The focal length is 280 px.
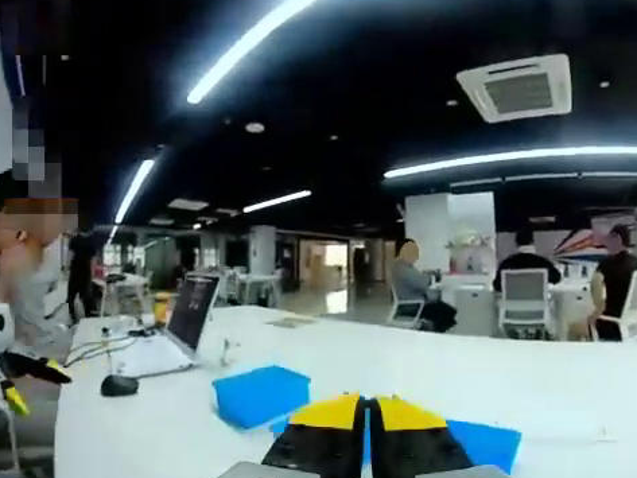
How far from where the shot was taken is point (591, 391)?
30.9 centimetres

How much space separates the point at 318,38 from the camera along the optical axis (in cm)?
173.8

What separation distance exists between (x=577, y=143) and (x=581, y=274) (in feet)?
7.468

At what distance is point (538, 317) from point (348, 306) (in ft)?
9.014

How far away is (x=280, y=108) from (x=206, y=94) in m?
0.790

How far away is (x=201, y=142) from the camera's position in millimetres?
3387

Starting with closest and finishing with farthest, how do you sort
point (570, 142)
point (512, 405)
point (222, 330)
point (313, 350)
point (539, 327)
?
point (512, 405)
point (313, 350)
point (222, 330)
point (539, 327)
point (570, 142)

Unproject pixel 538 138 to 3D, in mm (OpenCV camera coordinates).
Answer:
(2435, -1252, 2402)

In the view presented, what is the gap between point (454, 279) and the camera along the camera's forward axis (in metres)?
3.524

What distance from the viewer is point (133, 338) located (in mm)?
837

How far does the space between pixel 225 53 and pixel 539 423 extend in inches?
99.08

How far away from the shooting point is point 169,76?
80.32 inches

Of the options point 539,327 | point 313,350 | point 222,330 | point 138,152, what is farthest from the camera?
point 138,152

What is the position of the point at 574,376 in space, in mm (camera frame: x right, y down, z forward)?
(580, 313, 397)

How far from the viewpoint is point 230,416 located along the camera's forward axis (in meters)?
0.413

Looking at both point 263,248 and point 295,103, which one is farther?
point 263,248

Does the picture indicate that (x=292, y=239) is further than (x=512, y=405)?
Yes

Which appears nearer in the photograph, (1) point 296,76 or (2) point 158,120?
(1) point 296,76

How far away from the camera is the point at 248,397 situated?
41.1cm

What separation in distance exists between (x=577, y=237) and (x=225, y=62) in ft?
17.241

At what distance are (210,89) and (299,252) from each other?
304.6 centimetres

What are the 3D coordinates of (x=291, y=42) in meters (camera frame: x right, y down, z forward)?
(-0.270, -1.496, 1.791)

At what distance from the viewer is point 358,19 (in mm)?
1510
